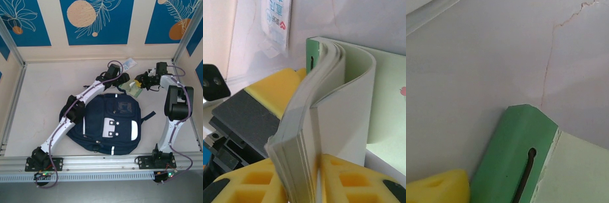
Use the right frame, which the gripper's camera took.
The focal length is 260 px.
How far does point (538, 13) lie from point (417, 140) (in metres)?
0.08

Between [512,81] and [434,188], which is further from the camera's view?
[512,81]

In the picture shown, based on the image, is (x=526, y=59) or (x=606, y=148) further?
(x=606, y=148)

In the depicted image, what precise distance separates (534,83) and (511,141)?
38mm

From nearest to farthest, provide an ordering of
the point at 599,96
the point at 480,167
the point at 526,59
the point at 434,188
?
1. the point at 434,188
2. the point at 480,167
3. the point at 526,59
4. the point at 599,96

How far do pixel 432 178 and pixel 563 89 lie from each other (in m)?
0.08

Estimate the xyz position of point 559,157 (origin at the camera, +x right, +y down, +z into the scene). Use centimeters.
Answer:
(2.7, 2.9, 13.3)

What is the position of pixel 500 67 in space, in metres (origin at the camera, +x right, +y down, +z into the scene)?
(-0.003, -0.015, 0.116)

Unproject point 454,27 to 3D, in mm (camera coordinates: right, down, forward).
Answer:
(-21, -29, 104)

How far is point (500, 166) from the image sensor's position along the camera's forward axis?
9.7 cm

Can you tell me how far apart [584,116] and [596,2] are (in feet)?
0.26

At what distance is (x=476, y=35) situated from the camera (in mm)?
110

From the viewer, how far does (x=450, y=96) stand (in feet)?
0.33

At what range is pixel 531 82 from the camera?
12.6 centimetres

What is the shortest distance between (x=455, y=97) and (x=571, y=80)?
7.0 cm

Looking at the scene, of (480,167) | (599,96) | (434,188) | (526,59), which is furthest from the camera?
(599,96)

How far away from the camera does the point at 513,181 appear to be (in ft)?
0.32

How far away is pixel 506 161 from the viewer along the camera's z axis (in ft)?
0.32

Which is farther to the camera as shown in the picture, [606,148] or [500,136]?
[606,148]

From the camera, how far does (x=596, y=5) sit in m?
0.17

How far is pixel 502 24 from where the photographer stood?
4.63 inches

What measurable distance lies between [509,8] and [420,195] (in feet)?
0.28

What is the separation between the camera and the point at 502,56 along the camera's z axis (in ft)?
0.38
